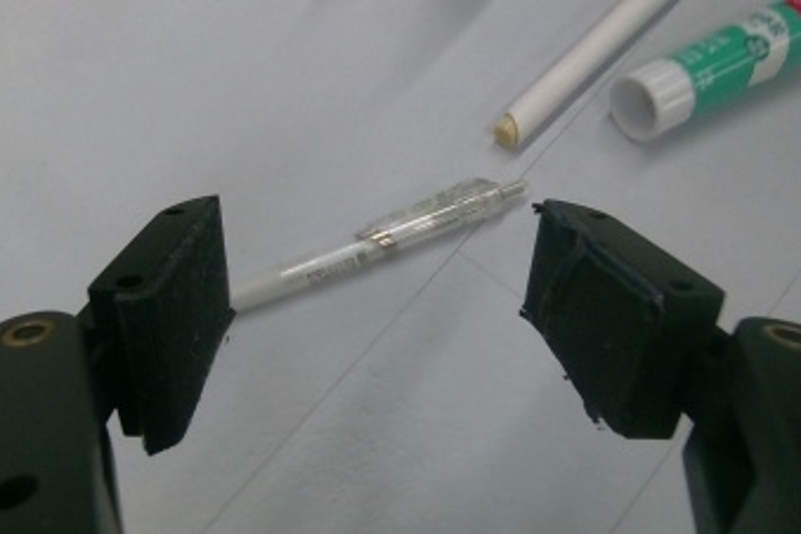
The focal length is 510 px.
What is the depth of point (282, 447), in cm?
17.3
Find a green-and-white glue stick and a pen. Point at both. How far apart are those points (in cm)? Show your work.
Green-and-white glue stick: pixel (691, 81), depth ~ 17.3 cm
Pen: pixel (476, 199), depth ~ 18.6 cm
Difference in the image plane ~ 8.0 cm
Depth difference = 18.6 - 17.3 = 1.3 cm
Total distance = sqrt(difference in the image plane**2 + depth difference**2) = sqrt(8.0**2 + 1.3**2) = 8.1 cm
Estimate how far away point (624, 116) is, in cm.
19.0
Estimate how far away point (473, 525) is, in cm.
15.7
